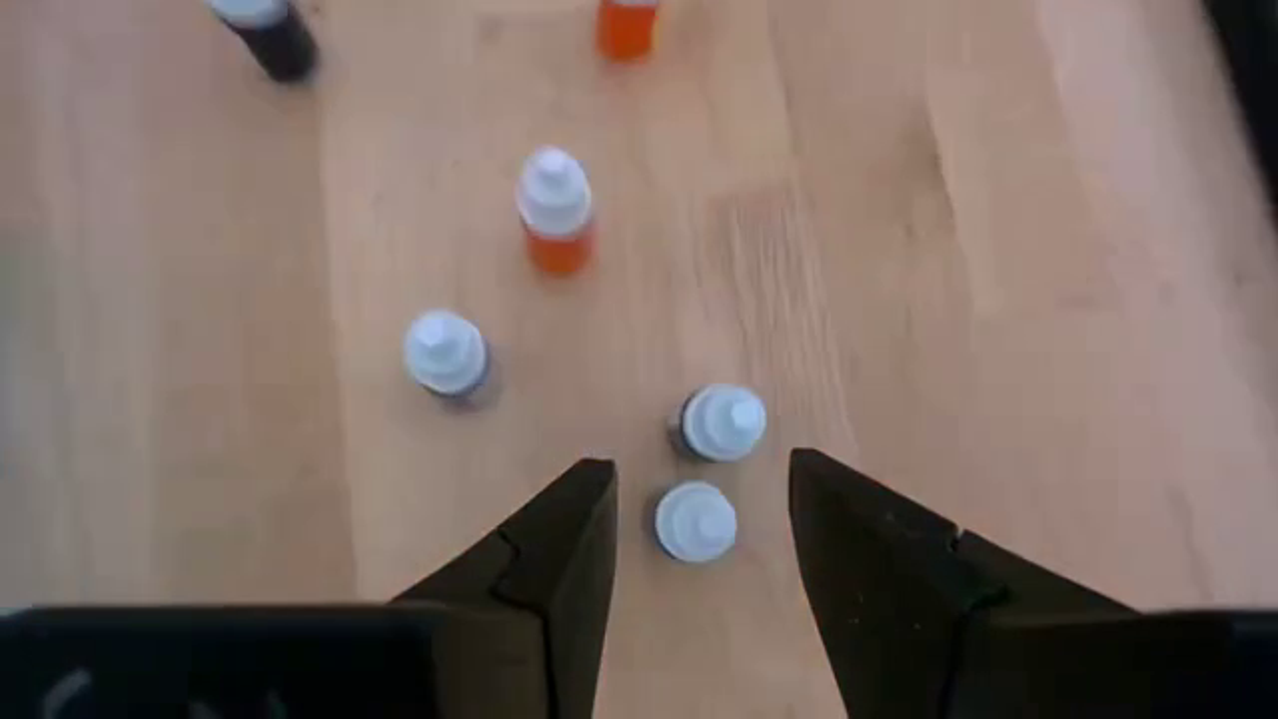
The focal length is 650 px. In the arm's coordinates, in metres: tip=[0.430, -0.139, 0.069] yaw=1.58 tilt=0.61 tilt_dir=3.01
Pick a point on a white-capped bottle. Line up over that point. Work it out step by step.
White-capped bottle: pixel (695, 522)
Where the gripper would land: (674, 484)
Error right in the image: about 0.004 m
Error up in the image: about -0.008 m
Image right, in the arm's axes = (cos(yaw), sin(yaw)) = (cos(1.58), sin(1.58)) = (-0.009, 1.000)
Image up, in the arm's axes = (-sin(yaw), cos(yaw)) = (-1.000, -0.009)
Move = error right * image right + error up * image up = 0.004 * (-0.009, 1.000) + (-0.008) * (-1.000, -0.009) = (0.008, 0.004) m
Goal = tip + move = (0.430, -0.139) + (0.008, 0.004) = (0.438, -0.135) m
Length of the move = sqrt(0.008^2 + 0.004^2) = 0.009 m
Lined up before the move (within 0.02 m)? 0.009 < 0.02, so yes
